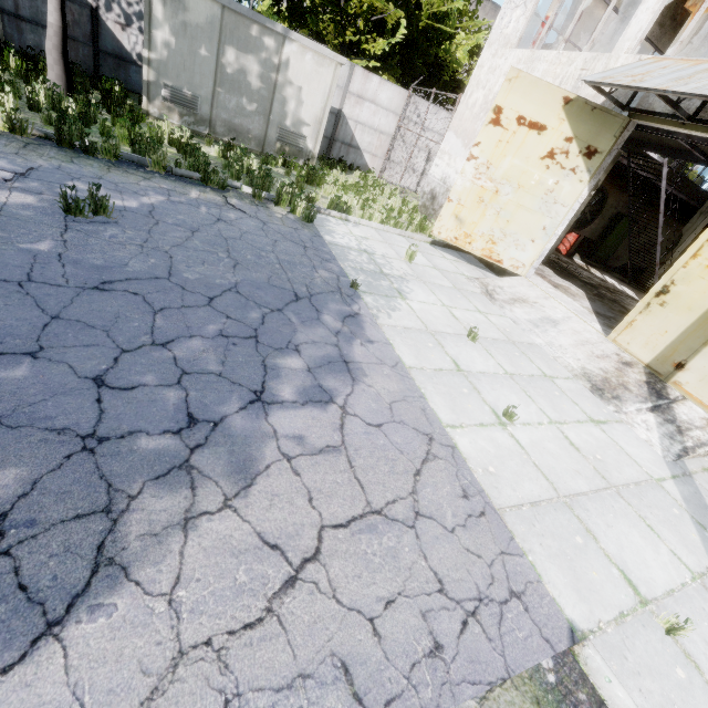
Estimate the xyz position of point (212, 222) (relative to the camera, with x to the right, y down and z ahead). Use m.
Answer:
(-2.47, -2.30, 6.21)

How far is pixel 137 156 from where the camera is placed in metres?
7.14

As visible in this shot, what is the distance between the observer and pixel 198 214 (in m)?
6.29

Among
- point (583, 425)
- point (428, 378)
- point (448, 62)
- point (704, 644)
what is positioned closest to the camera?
point (704, 644)

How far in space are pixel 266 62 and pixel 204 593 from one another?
13460 mm

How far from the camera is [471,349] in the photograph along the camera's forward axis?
589 cm

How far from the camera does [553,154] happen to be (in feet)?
27.1

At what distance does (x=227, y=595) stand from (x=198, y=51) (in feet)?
43.7

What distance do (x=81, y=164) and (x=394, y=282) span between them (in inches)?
234

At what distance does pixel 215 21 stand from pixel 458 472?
13058 mm

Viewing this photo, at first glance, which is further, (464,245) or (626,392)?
(464,245)

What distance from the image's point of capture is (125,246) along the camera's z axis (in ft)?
15.1

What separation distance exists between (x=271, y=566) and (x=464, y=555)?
1.52 metres

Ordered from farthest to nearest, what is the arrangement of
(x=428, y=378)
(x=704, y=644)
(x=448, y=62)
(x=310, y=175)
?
(x=448, y=62), (x=310, y=175), (x=428, y=378), (x=704, y=644)

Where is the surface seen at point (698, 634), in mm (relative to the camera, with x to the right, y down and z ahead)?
(2920, 2377, 3000)

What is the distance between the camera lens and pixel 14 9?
1088 cm

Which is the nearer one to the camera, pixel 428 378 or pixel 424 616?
pixel 424 616

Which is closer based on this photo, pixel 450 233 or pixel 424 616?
pixel 424 616

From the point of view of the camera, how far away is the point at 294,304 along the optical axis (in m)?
4.97

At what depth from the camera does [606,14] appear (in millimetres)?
8438

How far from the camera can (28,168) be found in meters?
5.29

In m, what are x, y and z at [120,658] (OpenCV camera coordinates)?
(-1.13, 1.47, 1.71)

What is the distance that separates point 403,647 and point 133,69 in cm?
1773
